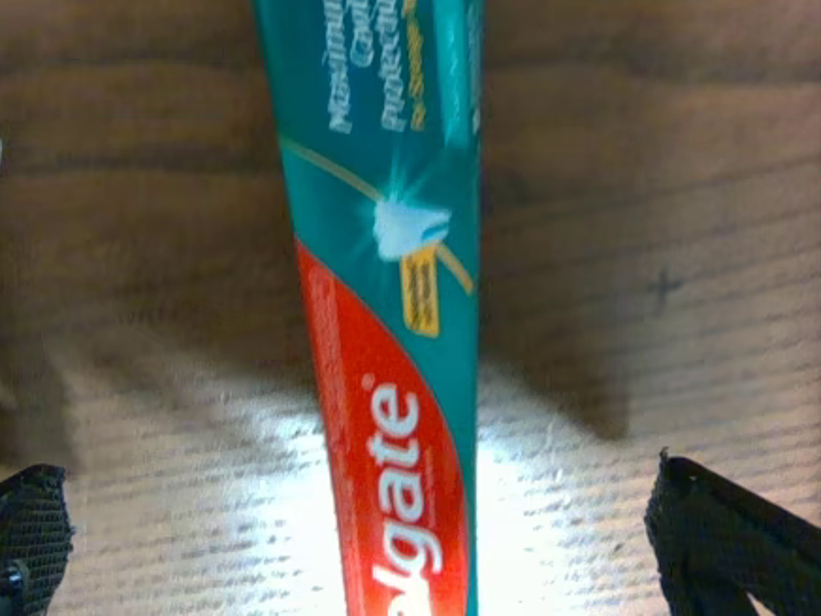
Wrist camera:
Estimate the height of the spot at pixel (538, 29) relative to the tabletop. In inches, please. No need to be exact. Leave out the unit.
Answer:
0
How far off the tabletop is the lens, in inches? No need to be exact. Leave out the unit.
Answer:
4
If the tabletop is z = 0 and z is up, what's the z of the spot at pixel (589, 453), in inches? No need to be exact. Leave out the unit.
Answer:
0
